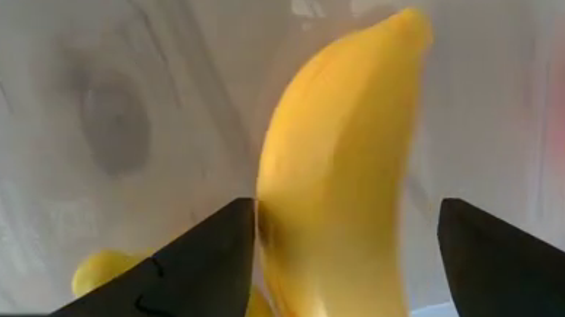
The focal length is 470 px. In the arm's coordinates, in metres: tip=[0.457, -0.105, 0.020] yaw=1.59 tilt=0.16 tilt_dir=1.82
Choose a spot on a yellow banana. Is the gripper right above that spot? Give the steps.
Yellow banana: pixel (340, 195)
Where the gripper would land: (357, 223)
Gap right in the image ≈ -0.005 m
Gap up in the image ≈ 0.009 m
Image right, in the arm's axes = (cos(yaw), sin(yaw)) = (cos(1.59), sin(1.59)) = (-0.019, 1.000)
Image up, in the arm's axes = (-sin(yaw), cos(yaw)) = (-1.000, -0.019)
Move = gap right · image right + gap up · image up = -0.005 · (-0.019, 1.000) + 0.009 · (-1.000, -0.019) = (-0.009, -0.005) m
New position = tip + move = (0.457, -0.105) + (-0.009, -0.005) = (0.448, -0.110) m
Length of the move = √((-0.009)² + (-0.005)²) = 0.010 m
Lined up (within 0.02 m)? 0.010 < 0.02, so yes
